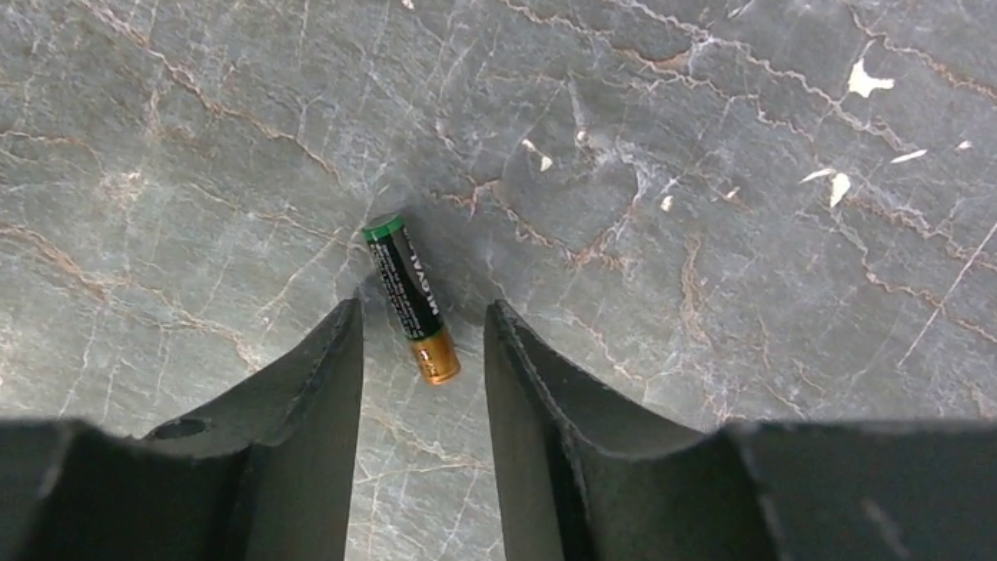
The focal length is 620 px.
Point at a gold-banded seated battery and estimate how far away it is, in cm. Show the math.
Location: (401, 268)
Edges: (380, 218), (446, 379)
Apparent span = √((446 − 380)² + (379 − 218)²) = 174 px
True span ≈ 4.3 cm
Distance = focal length × true span ÷ apparent span = 620 × 4.3 ÷ 174 = 15.3 cm
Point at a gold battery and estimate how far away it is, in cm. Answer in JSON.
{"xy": [435, 357], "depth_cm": 14.8}
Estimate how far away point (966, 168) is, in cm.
14.8
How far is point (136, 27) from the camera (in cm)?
13.2
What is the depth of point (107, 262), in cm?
14.7
